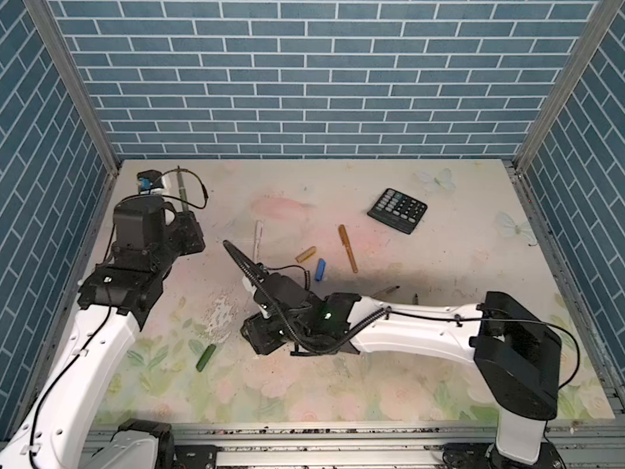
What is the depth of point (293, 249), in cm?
106.1
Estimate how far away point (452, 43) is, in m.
0.991
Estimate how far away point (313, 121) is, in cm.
116.4
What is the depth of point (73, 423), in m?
0.421
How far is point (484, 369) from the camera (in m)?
0.460
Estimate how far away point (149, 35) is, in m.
0.971
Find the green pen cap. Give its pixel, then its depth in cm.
(202, 361), 87.1 cm
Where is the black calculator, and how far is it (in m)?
(401, 211), 1.100 m
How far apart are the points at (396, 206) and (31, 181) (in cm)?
84.4
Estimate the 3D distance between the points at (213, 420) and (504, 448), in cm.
50.2
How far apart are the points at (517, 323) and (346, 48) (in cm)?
72.0
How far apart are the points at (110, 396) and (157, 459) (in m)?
0.245
